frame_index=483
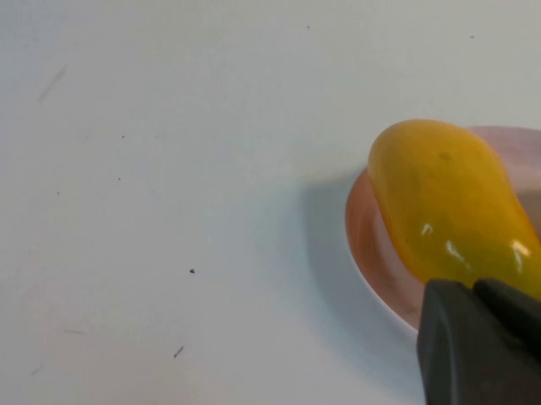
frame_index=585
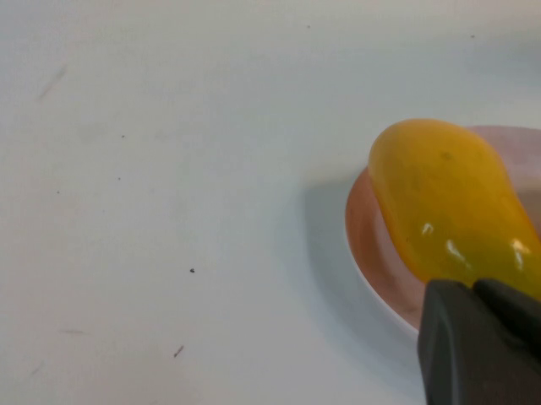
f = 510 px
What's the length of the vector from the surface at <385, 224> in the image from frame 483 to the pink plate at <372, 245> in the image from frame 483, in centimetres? 3.2
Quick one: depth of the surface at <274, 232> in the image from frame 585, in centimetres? 30.1
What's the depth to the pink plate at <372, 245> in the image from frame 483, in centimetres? 28.4
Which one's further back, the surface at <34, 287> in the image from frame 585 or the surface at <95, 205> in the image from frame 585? surface at <95, 205> in the image from frame 585
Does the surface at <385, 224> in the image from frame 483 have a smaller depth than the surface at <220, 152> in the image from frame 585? yes
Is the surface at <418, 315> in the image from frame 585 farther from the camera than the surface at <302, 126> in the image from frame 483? no
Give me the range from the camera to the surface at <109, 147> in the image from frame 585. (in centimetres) 37.4
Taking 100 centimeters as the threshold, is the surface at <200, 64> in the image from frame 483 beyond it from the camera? no
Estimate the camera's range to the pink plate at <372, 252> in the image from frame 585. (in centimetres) 27.9
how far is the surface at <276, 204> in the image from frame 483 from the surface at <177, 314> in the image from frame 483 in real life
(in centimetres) 9.7
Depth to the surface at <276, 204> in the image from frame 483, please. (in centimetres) 31.9
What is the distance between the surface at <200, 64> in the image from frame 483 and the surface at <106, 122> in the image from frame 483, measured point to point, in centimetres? 11.2
